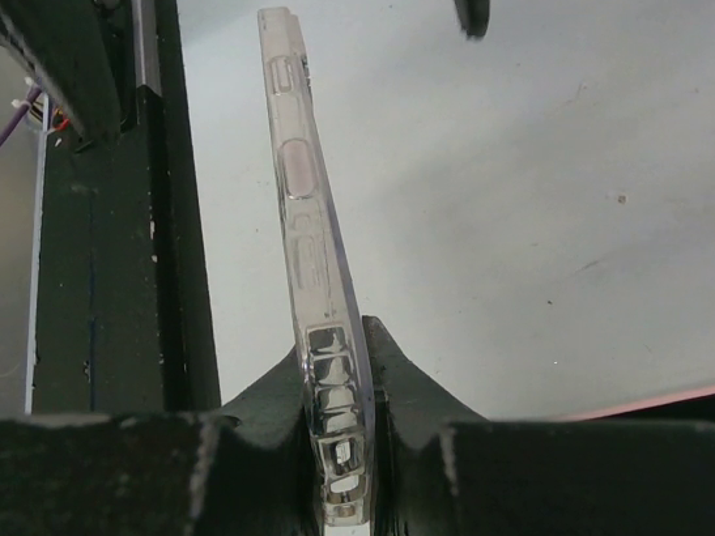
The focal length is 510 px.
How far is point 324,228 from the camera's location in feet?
0.346

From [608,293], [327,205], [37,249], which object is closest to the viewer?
[327,205]

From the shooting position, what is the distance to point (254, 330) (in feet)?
1.041

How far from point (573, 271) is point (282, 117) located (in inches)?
7.12

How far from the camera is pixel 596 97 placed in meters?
0.276

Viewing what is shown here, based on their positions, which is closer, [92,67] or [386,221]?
[92,67]

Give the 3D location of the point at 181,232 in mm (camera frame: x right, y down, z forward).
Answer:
(-132, -27, 379)

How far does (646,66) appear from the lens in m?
0.271

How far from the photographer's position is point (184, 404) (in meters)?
0.327

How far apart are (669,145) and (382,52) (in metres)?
0.188

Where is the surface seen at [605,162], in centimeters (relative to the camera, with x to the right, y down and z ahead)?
(12.8, -5.4, 26.3)

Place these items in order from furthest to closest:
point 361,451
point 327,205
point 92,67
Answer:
point 92,67 > point 327,205 > point 361,451

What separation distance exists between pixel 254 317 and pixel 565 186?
195mm

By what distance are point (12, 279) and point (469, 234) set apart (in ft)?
1.270

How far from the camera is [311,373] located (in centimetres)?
8.8

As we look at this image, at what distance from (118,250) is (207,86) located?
0.489ft

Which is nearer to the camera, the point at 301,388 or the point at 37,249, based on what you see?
the point at 301,388

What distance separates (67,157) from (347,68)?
27.2 centimetres

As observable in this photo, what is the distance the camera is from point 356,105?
342 mm

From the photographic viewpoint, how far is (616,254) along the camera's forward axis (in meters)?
0.247

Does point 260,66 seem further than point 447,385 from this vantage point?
Yes

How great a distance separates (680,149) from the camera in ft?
0.822

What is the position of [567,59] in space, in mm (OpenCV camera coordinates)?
(120, -119, 291)
